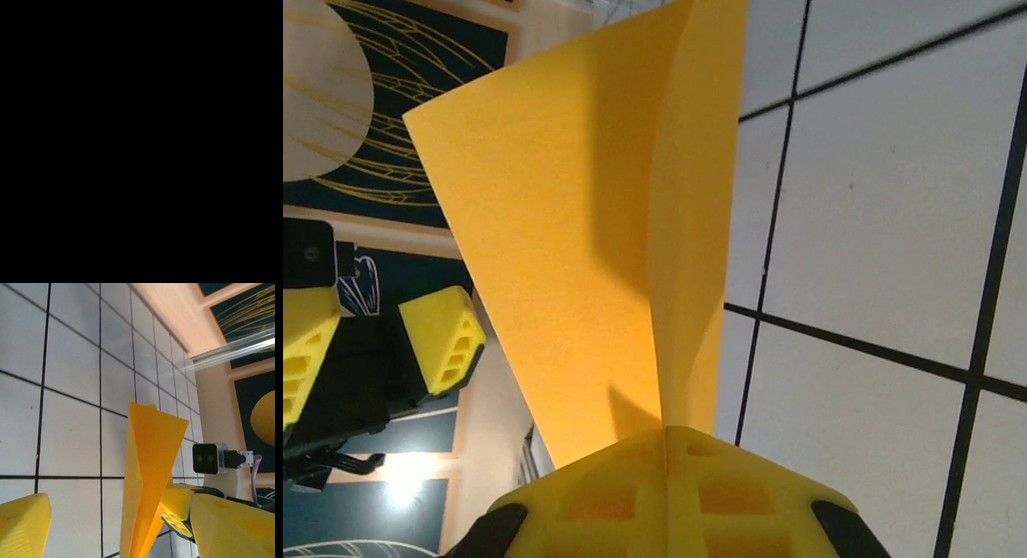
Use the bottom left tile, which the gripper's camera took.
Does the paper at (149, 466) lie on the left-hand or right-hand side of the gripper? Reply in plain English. Measured against the claw, the paper at (149, 466) lies right.
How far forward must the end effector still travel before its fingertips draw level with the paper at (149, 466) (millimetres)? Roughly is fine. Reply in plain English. The approach-axis offset between the TCP and the paper at (149, 466) is 110 mm.
